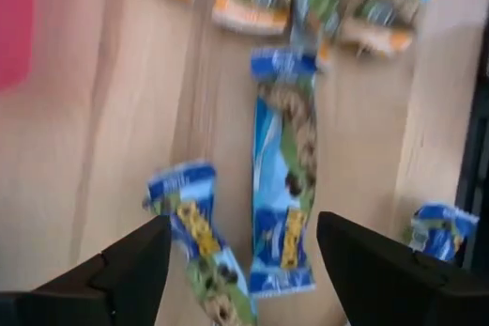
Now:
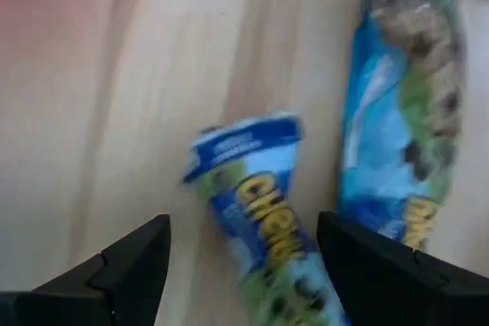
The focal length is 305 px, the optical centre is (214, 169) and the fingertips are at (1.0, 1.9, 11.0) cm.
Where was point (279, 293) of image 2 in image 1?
[208, 274]
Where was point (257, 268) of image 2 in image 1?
[194, 259]
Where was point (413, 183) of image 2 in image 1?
[292, 199]
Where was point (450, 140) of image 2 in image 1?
[311, 171]
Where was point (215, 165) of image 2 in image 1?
[161, 196]
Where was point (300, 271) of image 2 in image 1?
[218, 259]
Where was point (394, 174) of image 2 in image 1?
[281, 193]
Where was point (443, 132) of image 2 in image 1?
[306, 167]
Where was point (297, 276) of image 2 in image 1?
[217, 262]
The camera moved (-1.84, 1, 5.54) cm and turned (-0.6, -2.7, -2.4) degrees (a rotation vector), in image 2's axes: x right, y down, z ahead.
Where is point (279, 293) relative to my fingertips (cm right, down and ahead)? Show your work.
Match in image 1: (208, 274)
Lens distortion: small
Without the rotation = (208, 274) rotated by (0.6, 2.7, 2.4) degrees = (218, 270)
Parallax in x = 218 - 279 = -61 px
Pixels from centre = 218 - 214 = 4 px
Depth = (focal length · move right - pixels from centre · move ahead) / parallax = (305 · (-1.84) - 4 · 5.54) / (-61) = (-561.2 - 22.16) / (-61) = -583.36 / (-61) = 9.6 cm
Right of the camera = (x - centre x) · depth / focal length = (279 - 214) · 9.6 / 305 = 2.0 cm
Down from the camera = (y - centre y) · depth / focal length = (293 - 169) · 9.6 / 305 = 3.9 cm
From the fingertips = (right, down, depth) - fingertips = (2.0, 3.9, 9.6) - (1.0, 1.9, 11.0) = (1.0, 2.0, -1.4) cm
Would the fingertips close on that exact spot? maybe
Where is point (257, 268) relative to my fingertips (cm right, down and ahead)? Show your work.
Match in image 1: (194, 259)
Lens distortion: small
Without the rotation = (194, 259) rotated by (0.6, 2.7, 2.4) degrees = (205, 255)
Parallax in x = 205 - 257 = -52 px
Pixels from centre = 205 - 214 = -9 px
Depth = (focal length · move right - pixels from centre · move ahead) / parallax = (305 · (-1.84) - (-9) · 5.54) / (-52) = (-561.2 - (-49.86)) / (-52) = -511.34 / (-52) = 9.8 cm
Right of the camera = (x - centre x) · depth / focal length = (257 - 214) · 9.8 / 305 = 1.4 cm
Down from the camera = (y - centre y) · depth / focal length = (268 - 169) · 9.8 / 305 = 3.2 cm
From the fingertips = (right, down, depth) - fingertips = (1.4, 3.2, 9.8) - (1.0, 1.9, 11.0) = (0.4, 1.3, -1.2) cm
Would the fingertips close on that exact spot? yes
